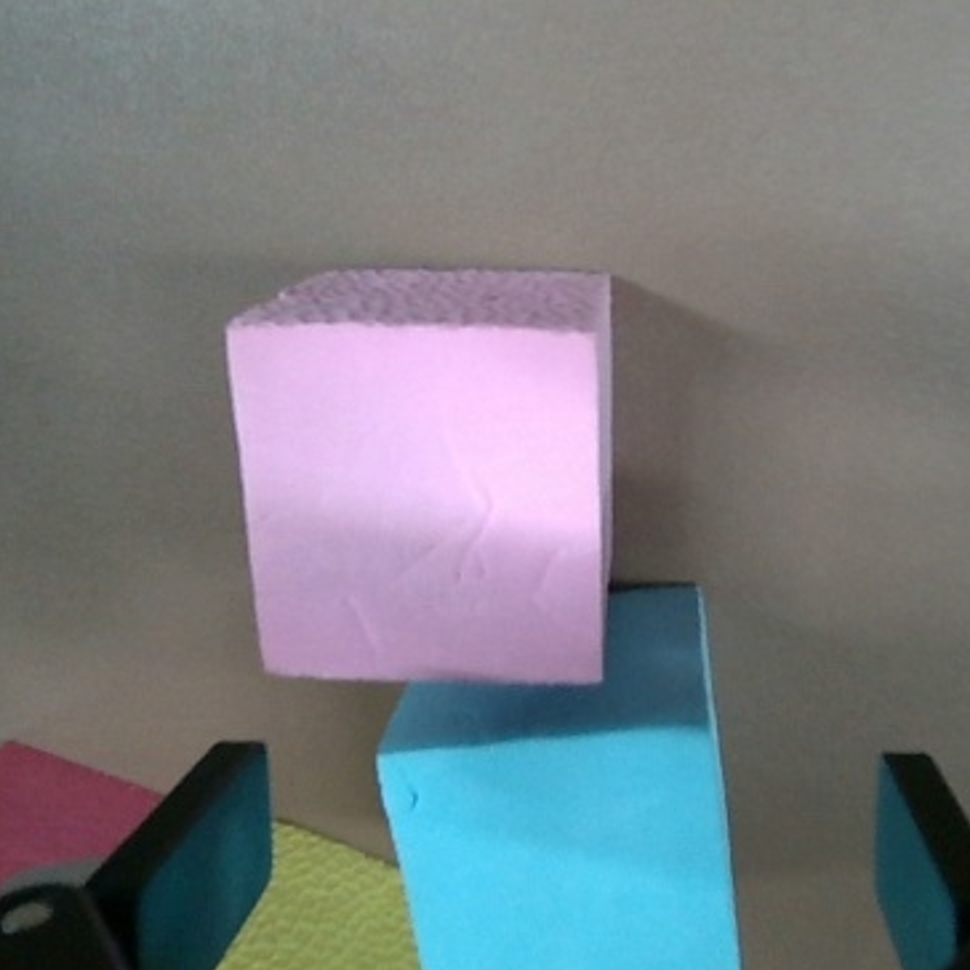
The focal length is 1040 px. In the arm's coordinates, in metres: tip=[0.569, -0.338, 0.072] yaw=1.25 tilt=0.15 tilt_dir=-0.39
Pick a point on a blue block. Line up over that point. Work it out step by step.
Blue block: at (558, 814)
Going straight down, the gripper lands at: (582, 742)
Error right in the picture ≈ -0.004 m
Error up in the picture ≈ -0.015 m
Picture right, in the arm's axes = (cos(yaw), sin(yaw)) = (cos(1.25), sin(1.25)) = (0.315, 0.949)
Picture up, in the arm's axes = (-sin(yaw), cos(yaw)) = (-0.949, 0.315)
Move = error right · picture right + error up · picture up = -0.004 · (0.315, 0.949) + (-0.015) · (-0.949, 0.315) = (0.013, -0.009) m
New position = tip + move = (0.569, -0.338) + (0.013, -0.009) = (0.582, -0.347) m
Length of the move = √(0.013² + (-0.009)²) = 0.016 m
Lined up already (within 0.02 m)? 0.016 < 0.02, so yes
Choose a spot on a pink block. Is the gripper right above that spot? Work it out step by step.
Pink block: at (422, 409)
Going straight down, the gripper lands at: (582, 742)
Error right in the picture ≈ -0.023 m
Error up in the picture ≈ 0.061 m
Picture right, in the arm's axes = (cos(yaw), sin(yaw)) = (cos(1.25), sin(1.25)) = (0.315, 0.949)
Picture up, in the arm's axes = (-sin(yaw), cos(yaw)) = (-0.949, 0.315)
Move = error right · picture right + error up · picture up = -0.023 · (0.315, 0.949) + 0.061 · (-0.949, 0.315) = (-0.065, -0.003) m
New position = tip + move = (0.569, -0.338) + (-0.065, -0.003) = (0.504, -0.341) m
Length of the move = √((-0.065)² + (-0.003)²) = 0.065 m
Lined up (within 0.02 m)? 0.065 ≥ 0.02, so no
